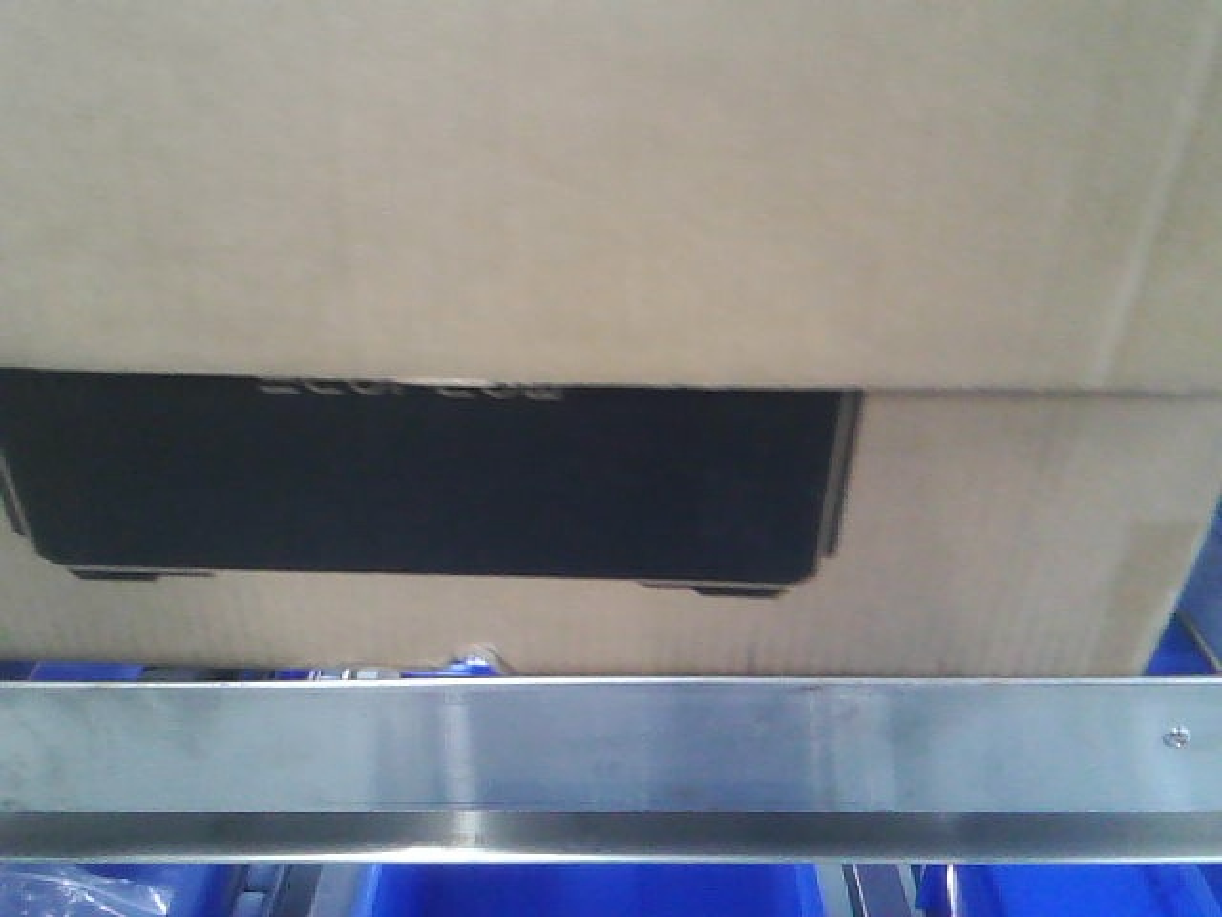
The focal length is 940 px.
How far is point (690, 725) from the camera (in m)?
0.321
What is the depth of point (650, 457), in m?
0.273
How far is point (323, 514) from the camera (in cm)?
28.5
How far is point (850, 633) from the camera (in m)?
0.304
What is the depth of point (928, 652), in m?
0.307
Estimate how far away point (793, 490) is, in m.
0.276
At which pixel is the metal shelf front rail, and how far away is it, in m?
(323, 761), 0.331 m
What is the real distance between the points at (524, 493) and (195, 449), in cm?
9.7
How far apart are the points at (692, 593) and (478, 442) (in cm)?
8.4
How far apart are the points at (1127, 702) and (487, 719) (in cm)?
21.5
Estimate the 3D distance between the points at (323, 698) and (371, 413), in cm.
11.0
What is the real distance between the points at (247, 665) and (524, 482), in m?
0.122
